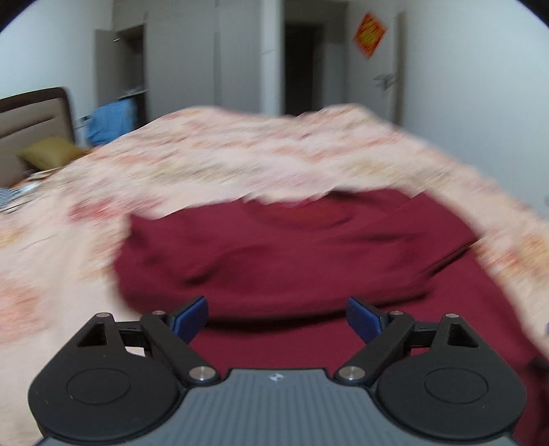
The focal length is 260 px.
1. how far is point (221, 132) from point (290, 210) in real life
82.3 cm
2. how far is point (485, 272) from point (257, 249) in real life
30.2 cm
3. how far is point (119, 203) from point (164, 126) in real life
99.0 cm
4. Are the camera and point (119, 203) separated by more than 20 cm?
yes
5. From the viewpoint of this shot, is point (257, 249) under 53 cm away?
yes
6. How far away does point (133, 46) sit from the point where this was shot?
221.9 cm
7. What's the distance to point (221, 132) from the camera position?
104.5 cm
